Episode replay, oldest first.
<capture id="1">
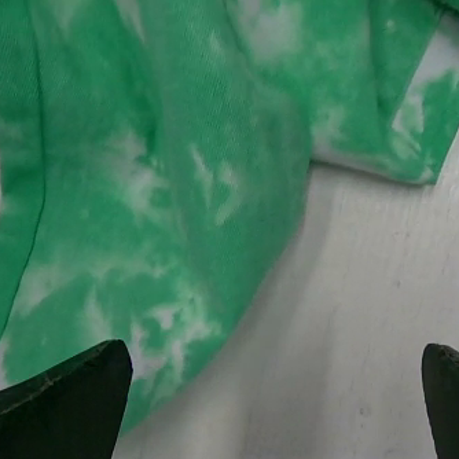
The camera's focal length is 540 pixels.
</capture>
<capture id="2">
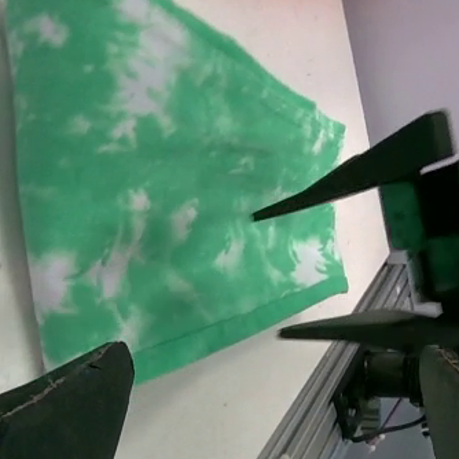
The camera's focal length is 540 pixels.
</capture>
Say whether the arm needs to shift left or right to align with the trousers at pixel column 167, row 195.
left
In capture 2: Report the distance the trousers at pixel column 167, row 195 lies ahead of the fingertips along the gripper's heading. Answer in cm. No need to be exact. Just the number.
17
